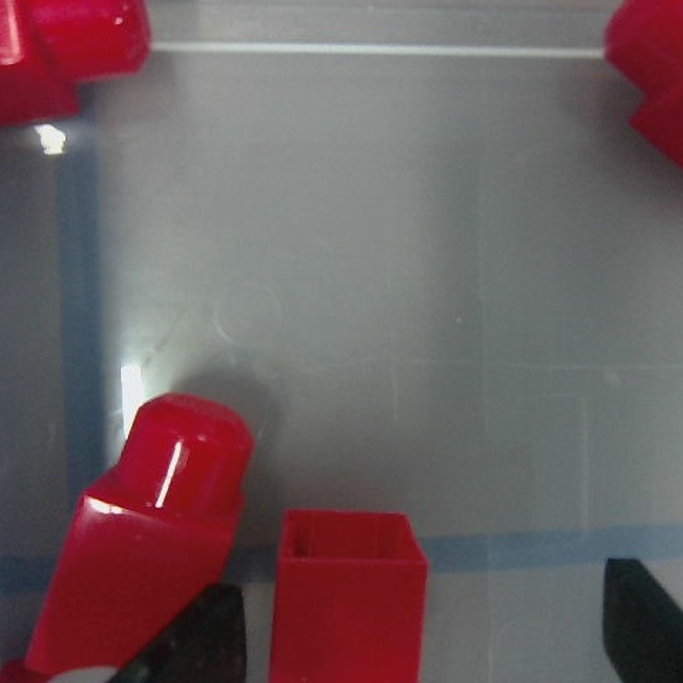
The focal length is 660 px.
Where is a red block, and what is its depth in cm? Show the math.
Position in the image: (345, 598)
Edges: (275, 595), (426, 601)
Apparent span = √((426 − 275)² + (601 − 595)²) = 151 px
Actual span ≈ 3.1 cm
Depth = focal length × actual span / apparent span = 660 × 3.1 / 151 = 13.5 cm
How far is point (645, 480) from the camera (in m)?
0.182
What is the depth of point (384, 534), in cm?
15.7
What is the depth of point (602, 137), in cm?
17.5
